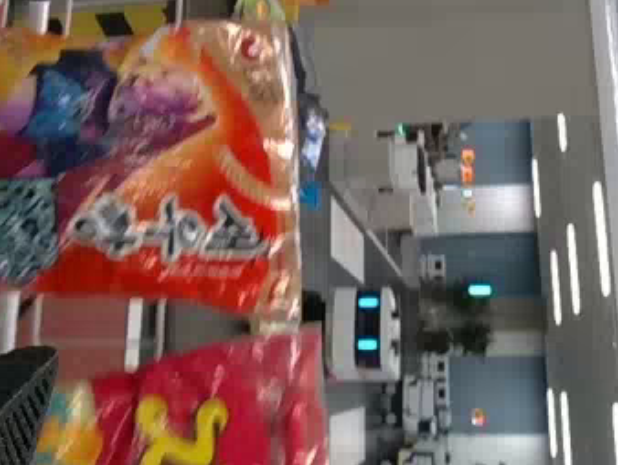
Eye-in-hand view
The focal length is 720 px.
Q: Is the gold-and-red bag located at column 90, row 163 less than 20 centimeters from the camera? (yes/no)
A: no
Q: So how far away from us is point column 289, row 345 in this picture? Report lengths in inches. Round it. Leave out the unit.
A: 15
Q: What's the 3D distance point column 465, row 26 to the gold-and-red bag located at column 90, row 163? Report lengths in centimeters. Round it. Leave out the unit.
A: 154
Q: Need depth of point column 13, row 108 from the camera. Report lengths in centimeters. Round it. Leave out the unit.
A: 34
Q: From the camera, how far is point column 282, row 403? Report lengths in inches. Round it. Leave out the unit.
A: 15
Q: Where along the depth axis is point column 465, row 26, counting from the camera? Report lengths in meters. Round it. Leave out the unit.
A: 1.72
